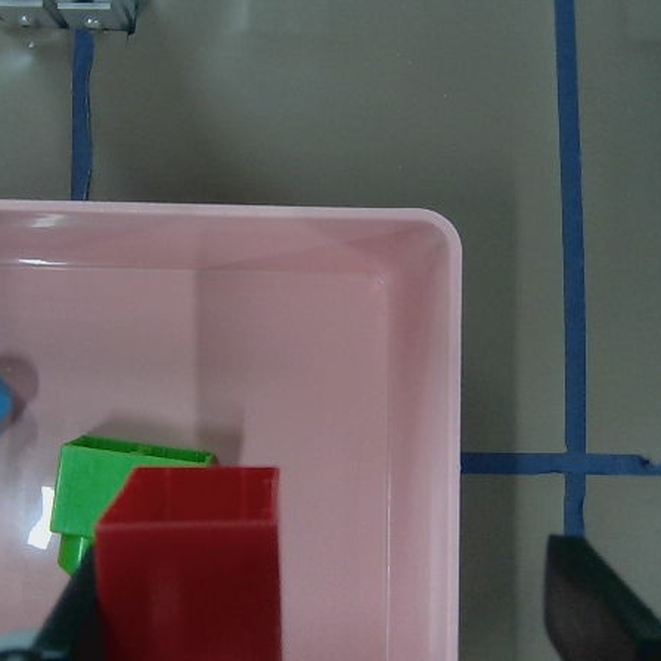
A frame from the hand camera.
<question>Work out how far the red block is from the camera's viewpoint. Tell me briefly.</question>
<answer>12.1 cm, roughly.</answer>
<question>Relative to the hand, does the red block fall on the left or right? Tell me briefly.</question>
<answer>Left, I think.</answer>
